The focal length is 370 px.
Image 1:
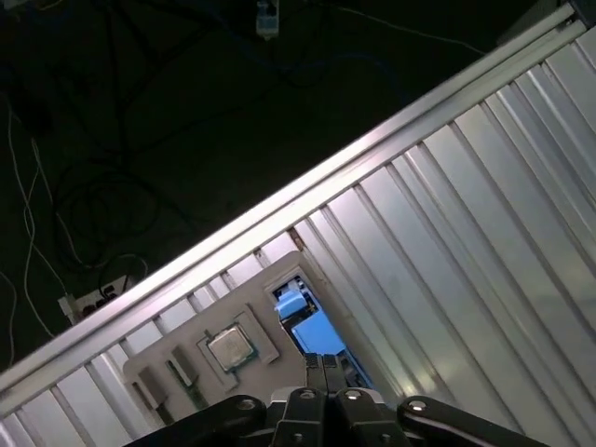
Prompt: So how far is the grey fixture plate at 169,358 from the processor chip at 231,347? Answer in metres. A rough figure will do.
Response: Straight line: 0.06 meters.

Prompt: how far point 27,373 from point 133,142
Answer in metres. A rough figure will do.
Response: About 0.97 meters.

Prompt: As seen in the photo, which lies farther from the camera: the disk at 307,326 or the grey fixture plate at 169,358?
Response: The grey fixture plate is further away.

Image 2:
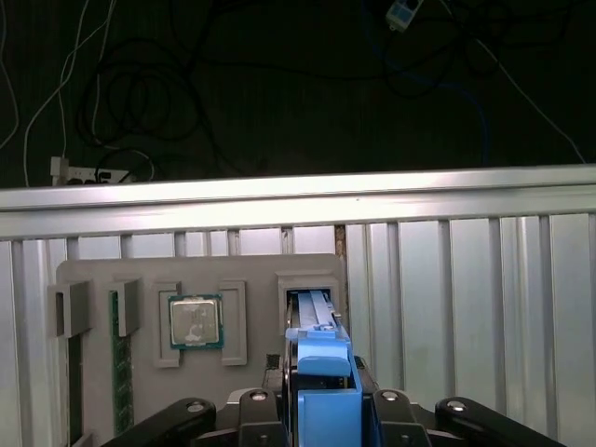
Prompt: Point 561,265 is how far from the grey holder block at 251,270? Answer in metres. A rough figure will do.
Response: 0.24 meters or so.

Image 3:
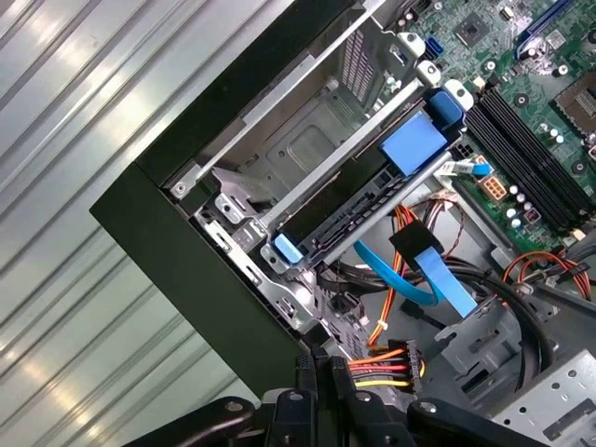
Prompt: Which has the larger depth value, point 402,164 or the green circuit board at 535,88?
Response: The green circuit board at 535,88.

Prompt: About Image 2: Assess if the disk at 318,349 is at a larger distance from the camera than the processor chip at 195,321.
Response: No

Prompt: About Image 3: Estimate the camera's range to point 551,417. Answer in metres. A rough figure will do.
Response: That's 0.18 meters.

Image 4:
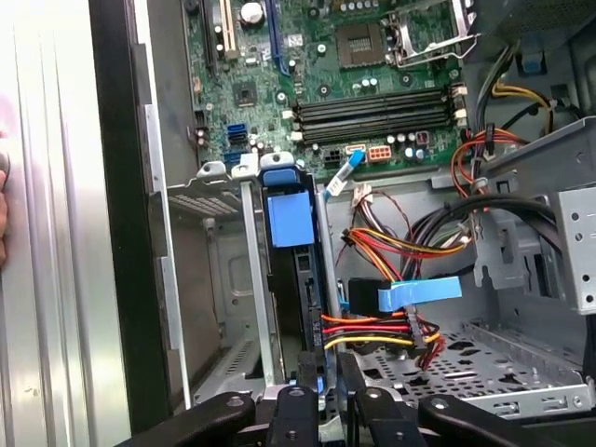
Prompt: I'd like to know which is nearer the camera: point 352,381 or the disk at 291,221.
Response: Point 352,381 is closest.

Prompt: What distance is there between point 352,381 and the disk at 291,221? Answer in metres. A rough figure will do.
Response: Just about 0.09 meters.

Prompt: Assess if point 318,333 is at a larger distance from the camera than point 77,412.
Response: No

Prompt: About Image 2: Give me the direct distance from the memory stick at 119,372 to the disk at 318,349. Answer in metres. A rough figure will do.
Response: Around 0.18 meters.

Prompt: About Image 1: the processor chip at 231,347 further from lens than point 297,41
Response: No

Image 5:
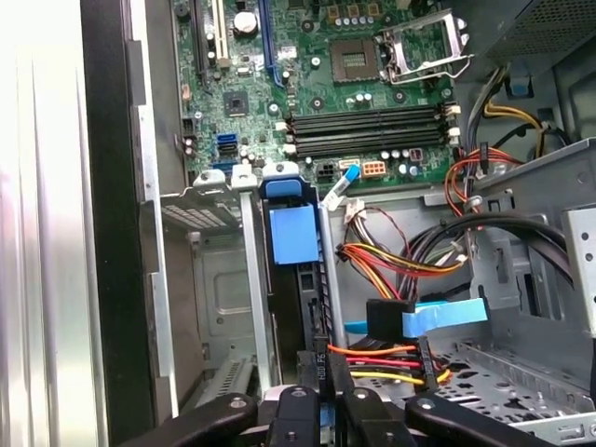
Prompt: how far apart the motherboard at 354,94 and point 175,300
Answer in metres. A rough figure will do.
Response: I get 0.23 meters.

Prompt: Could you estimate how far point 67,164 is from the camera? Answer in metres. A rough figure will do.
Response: Close to 0.33 meters.

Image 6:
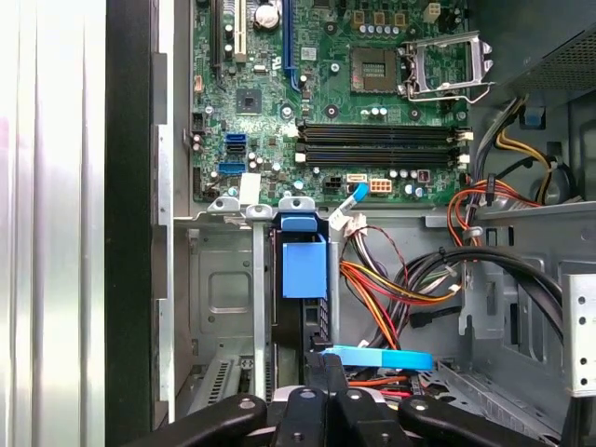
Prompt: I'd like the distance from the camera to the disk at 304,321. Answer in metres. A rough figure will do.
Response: Its depth is about 0.18 meters.

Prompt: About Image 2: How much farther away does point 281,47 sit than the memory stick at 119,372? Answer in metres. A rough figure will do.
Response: 0.84 meters more distance.

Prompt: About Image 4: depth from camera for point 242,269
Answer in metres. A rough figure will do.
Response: Looks like 0.34 meters.

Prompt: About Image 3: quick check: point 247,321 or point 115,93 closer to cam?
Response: Point 247,321 is closest.

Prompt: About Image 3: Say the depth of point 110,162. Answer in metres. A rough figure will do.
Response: About 0.36 meters from the camera.

